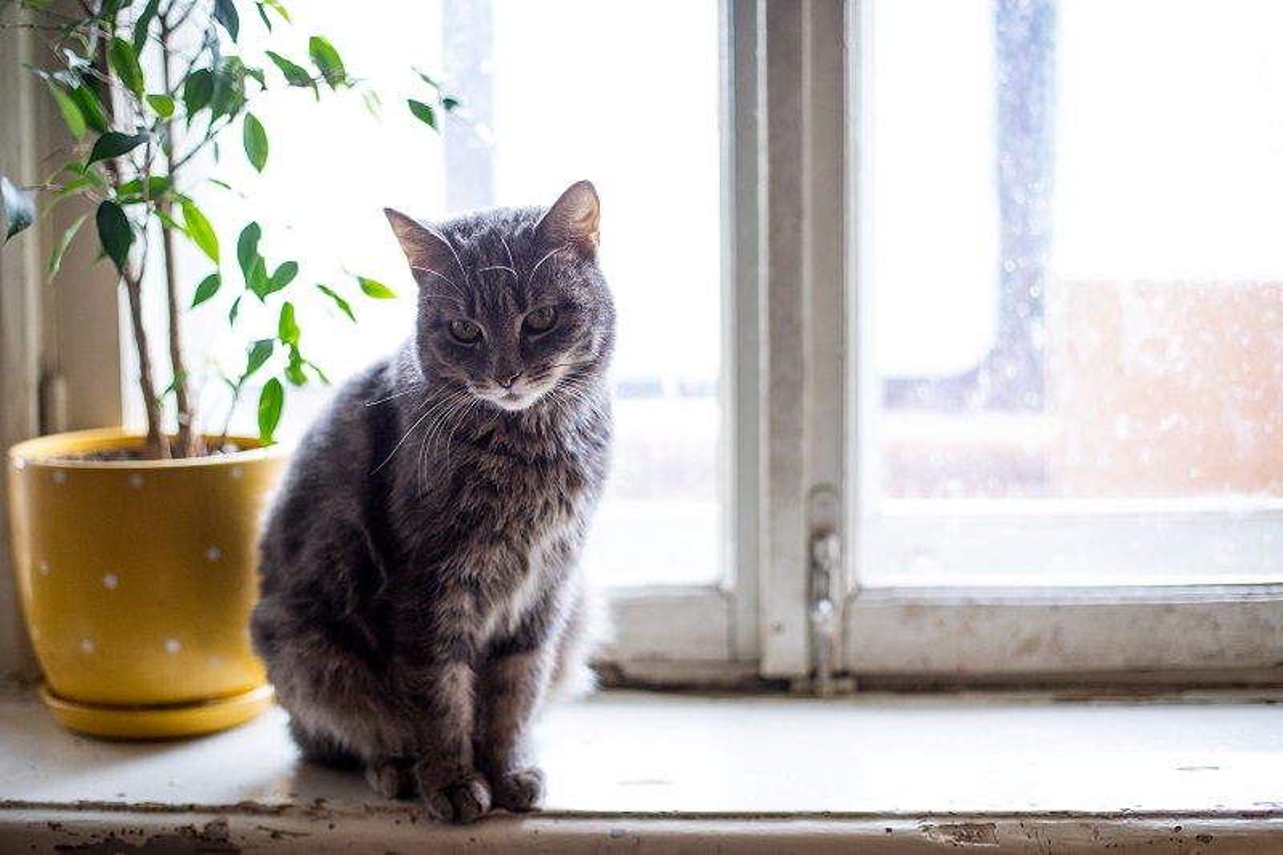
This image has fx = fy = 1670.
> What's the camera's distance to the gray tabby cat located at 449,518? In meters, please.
~0.917 m
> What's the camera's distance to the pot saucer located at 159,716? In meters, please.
~0.997 m
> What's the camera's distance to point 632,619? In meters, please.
~1.095 m
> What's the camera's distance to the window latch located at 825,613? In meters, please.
~1.060 m
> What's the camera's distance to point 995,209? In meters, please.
~1.074 m
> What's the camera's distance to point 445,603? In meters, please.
~0.924 m
